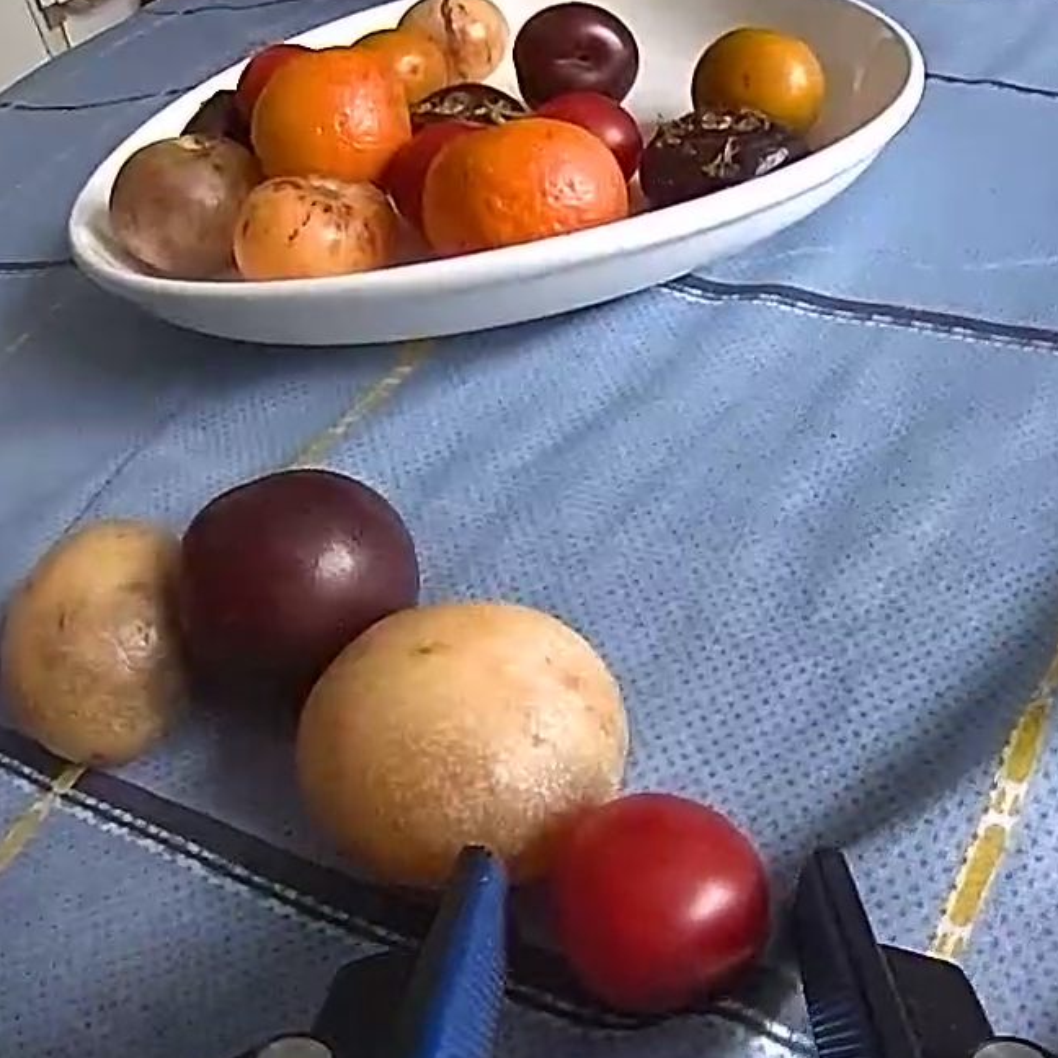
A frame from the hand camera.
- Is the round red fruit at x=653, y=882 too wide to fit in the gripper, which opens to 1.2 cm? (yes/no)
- yes
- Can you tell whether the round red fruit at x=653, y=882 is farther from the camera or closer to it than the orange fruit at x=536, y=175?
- closer
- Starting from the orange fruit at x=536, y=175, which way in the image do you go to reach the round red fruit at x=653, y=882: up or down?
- down
